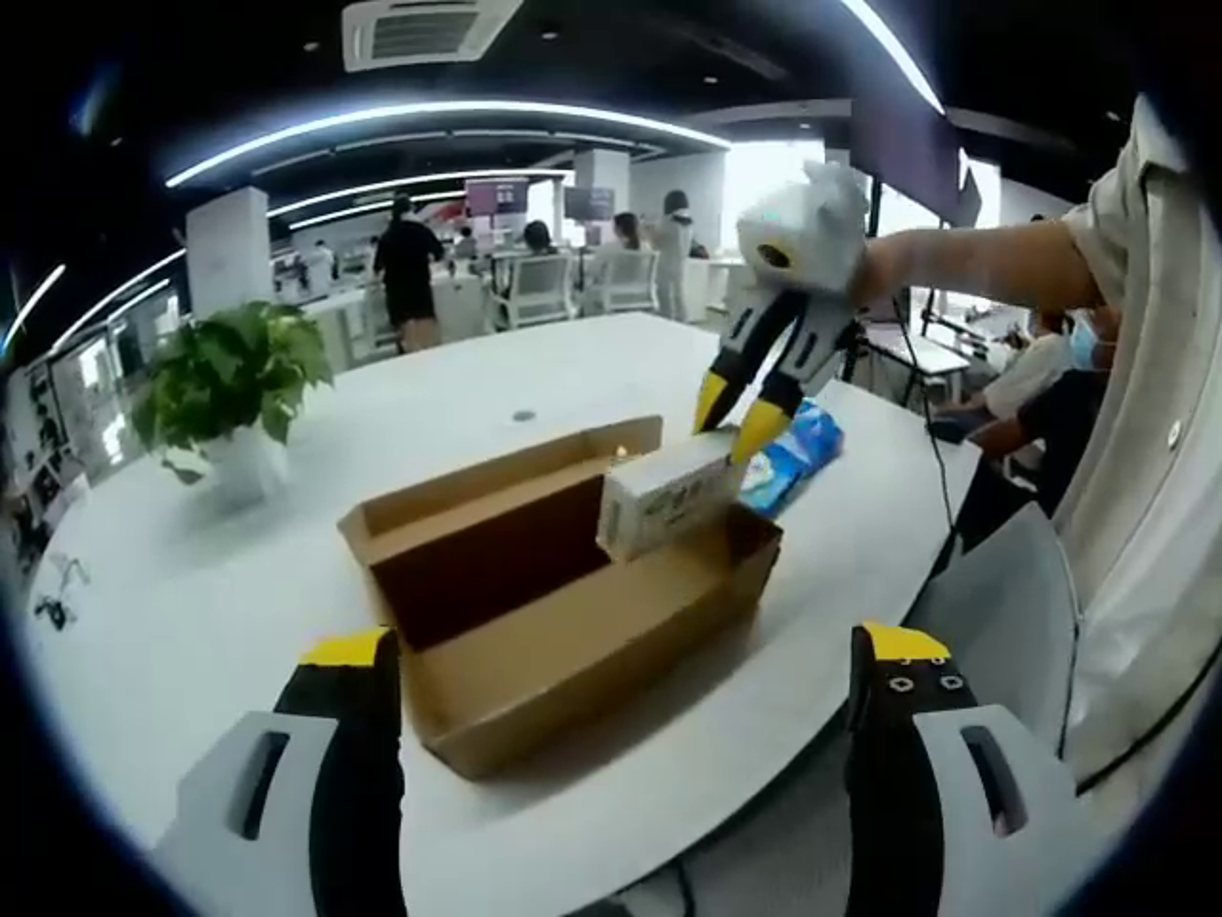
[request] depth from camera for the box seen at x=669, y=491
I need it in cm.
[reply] 23.4 centimeters
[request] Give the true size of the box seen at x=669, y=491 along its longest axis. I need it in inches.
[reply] 3.8 inches
